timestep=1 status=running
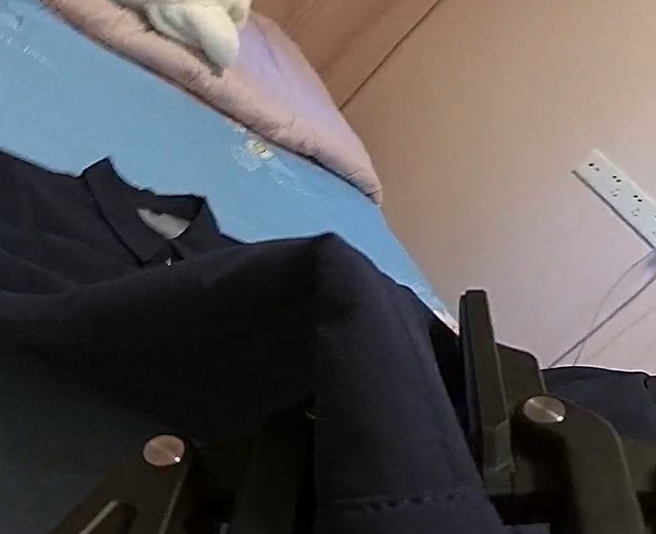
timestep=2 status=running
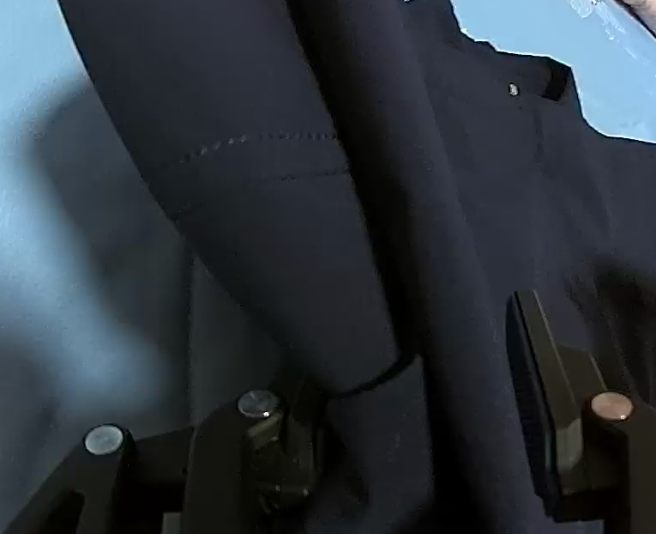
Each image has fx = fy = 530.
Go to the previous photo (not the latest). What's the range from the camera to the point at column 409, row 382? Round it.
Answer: 9 cm.
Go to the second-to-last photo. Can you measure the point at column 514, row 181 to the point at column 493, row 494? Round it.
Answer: 134 cm.
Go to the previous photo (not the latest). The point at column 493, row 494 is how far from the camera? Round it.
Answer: 7 cm.
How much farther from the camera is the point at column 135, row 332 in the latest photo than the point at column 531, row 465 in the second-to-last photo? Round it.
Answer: 9 cm.
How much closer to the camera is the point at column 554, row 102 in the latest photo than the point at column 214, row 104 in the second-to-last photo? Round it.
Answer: 56 cm.
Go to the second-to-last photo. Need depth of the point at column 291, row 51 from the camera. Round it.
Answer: 132 cm.
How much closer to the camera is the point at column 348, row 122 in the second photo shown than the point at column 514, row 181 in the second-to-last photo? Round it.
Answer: 122 cm.
